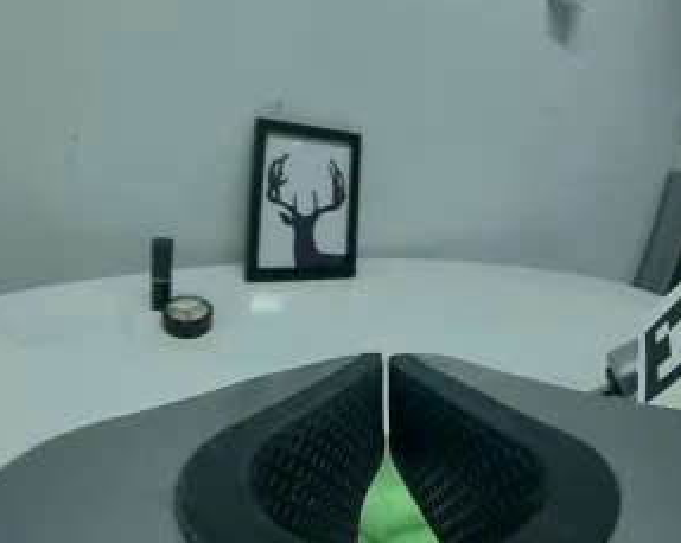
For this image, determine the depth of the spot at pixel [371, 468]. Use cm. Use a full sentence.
The spot at pixel [371, 468] appears at a camera distance of 10.8 cm.

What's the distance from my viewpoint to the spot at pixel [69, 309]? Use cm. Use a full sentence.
Looking through the camera, the spot at pixel [69, 309] is about 32.2 cm away.

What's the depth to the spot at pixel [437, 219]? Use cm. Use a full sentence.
The distance from the camera to the spot at pixel [437, 219] is 61.4 cm.

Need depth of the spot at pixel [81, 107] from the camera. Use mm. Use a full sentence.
In camera coordinates, the spot at pixel [81, 107] has a depth of 339 mm.

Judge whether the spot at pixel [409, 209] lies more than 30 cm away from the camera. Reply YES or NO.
YES

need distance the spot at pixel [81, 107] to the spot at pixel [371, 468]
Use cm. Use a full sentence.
The distance separating the spot at pixel [81, 107] and the spot at pixel [371, 468] is roughly 45.1 cm.

